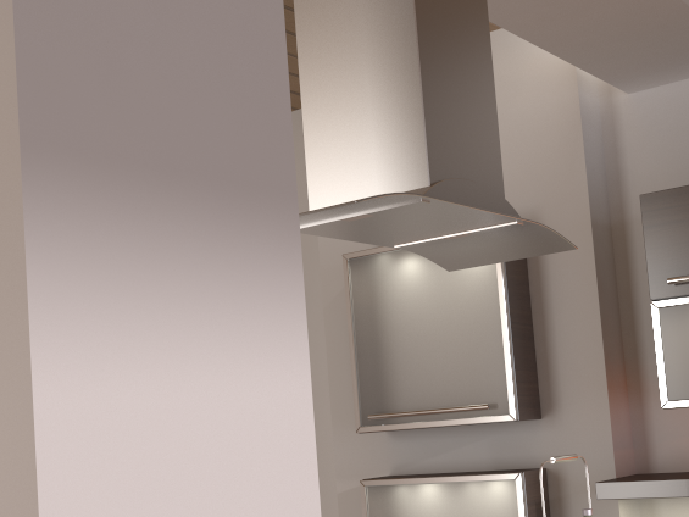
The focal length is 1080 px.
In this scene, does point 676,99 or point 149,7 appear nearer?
point 149,7

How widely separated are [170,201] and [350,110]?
0.73 metres

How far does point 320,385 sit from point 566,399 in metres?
1.09

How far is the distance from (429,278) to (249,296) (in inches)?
86.5

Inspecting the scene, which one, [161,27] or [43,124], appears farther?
[161,27]

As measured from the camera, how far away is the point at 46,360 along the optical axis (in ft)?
3.29

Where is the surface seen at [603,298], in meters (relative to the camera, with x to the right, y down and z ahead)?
(0.78, 0.12, 3.25)

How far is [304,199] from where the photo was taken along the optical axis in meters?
4.15

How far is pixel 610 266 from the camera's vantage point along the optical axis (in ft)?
10.9

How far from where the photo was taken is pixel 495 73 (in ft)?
11.5

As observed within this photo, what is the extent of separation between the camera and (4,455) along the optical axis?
39.5 inches

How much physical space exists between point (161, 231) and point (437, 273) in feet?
7.53

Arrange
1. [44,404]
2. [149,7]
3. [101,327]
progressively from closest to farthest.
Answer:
[44,404]
[101,327]
[149,7]

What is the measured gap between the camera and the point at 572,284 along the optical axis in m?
3.28

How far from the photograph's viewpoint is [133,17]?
117 cm

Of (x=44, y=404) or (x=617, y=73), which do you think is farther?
(x=617, y=73)

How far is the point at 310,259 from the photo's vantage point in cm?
411

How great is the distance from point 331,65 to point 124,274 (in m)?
0.88

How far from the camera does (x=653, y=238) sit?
117 inches

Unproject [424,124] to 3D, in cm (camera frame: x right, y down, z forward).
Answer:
(13, -21, 175)

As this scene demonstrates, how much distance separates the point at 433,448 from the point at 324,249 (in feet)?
2.71

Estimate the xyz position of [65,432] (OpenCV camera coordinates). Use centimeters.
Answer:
(-26, 16, 100)

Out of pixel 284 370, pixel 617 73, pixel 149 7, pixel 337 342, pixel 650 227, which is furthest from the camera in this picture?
pixel 337 342
